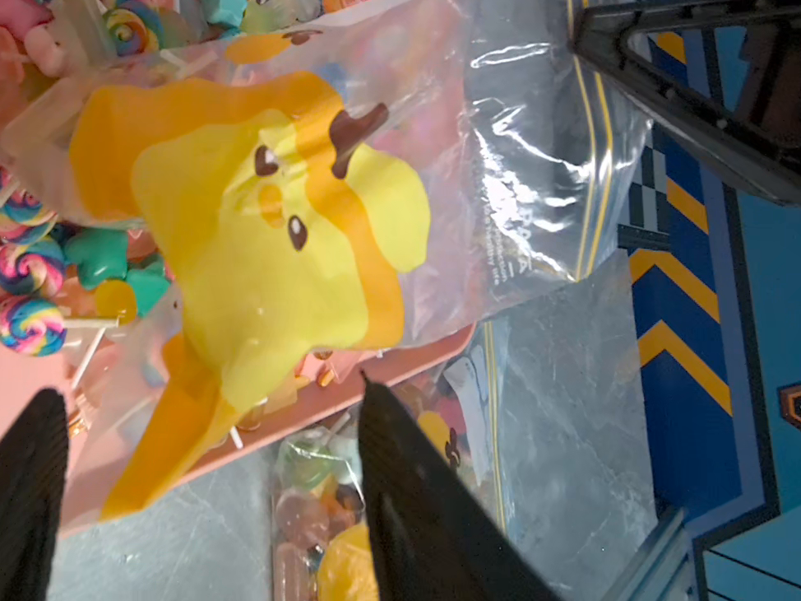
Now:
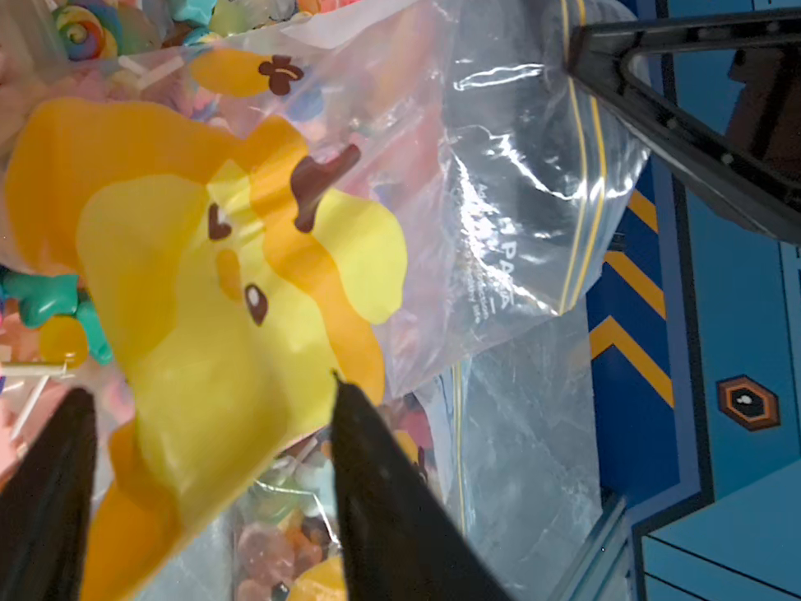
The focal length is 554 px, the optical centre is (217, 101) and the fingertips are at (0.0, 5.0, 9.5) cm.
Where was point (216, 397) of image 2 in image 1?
[256, 305]
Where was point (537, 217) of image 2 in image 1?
[551, 185]
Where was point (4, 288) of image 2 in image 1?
[65, 254]
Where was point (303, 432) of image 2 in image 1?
[333, 353]
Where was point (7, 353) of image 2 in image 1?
[68, 311]
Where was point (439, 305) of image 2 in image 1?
[460, 266]
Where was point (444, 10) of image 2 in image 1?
out of view
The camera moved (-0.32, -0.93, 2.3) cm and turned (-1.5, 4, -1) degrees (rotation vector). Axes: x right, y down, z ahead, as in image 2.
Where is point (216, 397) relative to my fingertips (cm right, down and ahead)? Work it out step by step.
In image 1: (256, 305)
Lens distortion: small
Corrected for the turn = (256, 305) rotated by (1.5, -4, 1) degrees = (214, 289)
Disparity in y = 289 - 397 = -108 px
Pixels from centre = 289 - 101 = 188 px
Depth = (focal length * move down - pixels from centre * move ahead) / disparity = (554 * (-0.93) - 188 * 2.3) / (-108) = (-515.22 - 432.4) / (-108) = -947.62 / (-108) = 8.8 cm
Right of the camera: about 0.0 cm
Down from the camera: about 4.4 cm
From the fingertips = (right, down, depth) - fingertips = (0.0, 4.4, 8.8) - (0.0, 5.0, 9.5) = (0.0, -0.6, -0.7) cm
Between the fingers? yes
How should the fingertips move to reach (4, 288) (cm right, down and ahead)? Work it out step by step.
In image 1: (65, 254)
Lens distortion: small
Corrected for the turn = (65, 254) rotated by (1.5, -4, 1) degrees = (21, 239)
Disparity in y = 239 - 288 = -49 px
Pixels from centre = 239 - 101 = 138 px
Depth = (focal length * move down - pixels from centre * move ahead) / disparity = (554 * (-0.93) - 138 * 2.3) / (-49) = (-515.22 - 317.4) / (-49) = -832.62 / (-49) = 17.0 cm
Right of the camera: about -6.5 cm
Down from the camera: about 5.4 cm
From the fingertips = (right, down, depth) - fingertips = (-6.5, 5.4, 17.0) - (0.0, 5.0, 9.5) = (-6.5, 0.4, 7.5) cm
Between the fingers? no
